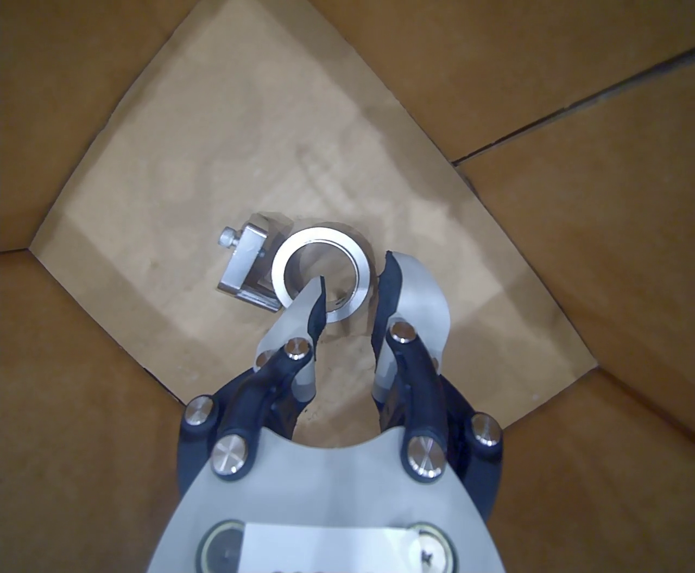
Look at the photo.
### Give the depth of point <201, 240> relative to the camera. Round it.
14 cm

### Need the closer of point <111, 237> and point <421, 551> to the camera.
Point <421, 551>

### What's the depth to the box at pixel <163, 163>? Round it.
13 cm

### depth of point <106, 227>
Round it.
14 cm

